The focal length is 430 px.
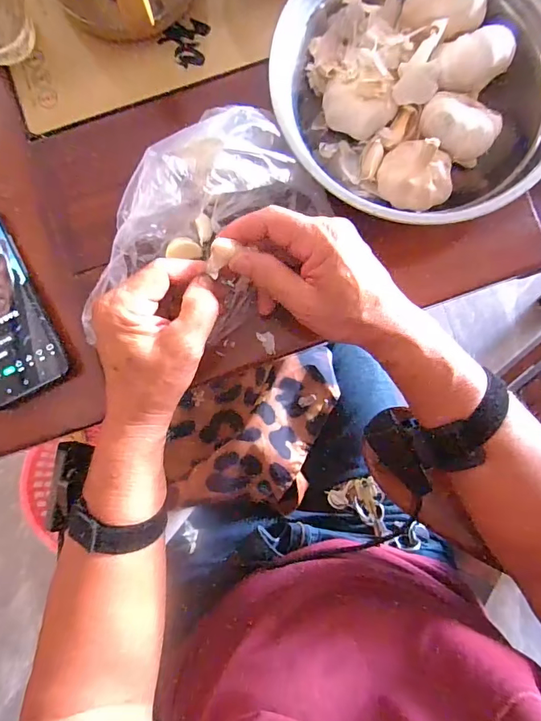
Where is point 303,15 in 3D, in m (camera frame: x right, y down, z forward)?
(0.026, -0.267, 0.332)

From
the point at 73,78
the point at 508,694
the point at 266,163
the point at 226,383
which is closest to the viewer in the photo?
the point at 508,694

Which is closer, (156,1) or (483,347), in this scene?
(156,1)

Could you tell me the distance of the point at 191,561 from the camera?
1.662ft

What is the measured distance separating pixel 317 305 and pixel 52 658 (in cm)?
31.7

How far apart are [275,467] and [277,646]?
0.623 ft

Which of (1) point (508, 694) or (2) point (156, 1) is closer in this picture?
(1) point (508, 694)

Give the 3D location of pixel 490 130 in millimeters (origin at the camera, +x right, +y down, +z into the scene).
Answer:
(172, -179, 334)

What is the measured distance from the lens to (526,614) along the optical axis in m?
0.337

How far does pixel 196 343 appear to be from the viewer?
0.972 feet

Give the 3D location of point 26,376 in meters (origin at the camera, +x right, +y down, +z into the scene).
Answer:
(-0.204, 0.013, 0.359)

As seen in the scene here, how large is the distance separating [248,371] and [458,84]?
0.383m

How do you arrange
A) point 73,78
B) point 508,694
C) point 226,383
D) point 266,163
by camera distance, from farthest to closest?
point 226,383 > point 73,78 > point 266,163 > point 508,694

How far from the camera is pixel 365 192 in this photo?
1.221 feet

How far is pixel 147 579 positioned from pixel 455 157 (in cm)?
41.6

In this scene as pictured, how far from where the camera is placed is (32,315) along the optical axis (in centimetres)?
35.7

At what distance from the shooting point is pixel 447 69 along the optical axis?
34.0cm

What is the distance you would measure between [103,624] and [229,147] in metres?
0.349

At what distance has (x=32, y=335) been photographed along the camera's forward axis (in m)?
0.356

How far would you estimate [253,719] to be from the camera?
29.6cm

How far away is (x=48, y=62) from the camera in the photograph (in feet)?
1.284

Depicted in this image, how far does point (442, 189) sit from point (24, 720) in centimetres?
50.0

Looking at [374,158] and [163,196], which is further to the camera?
[374,158]
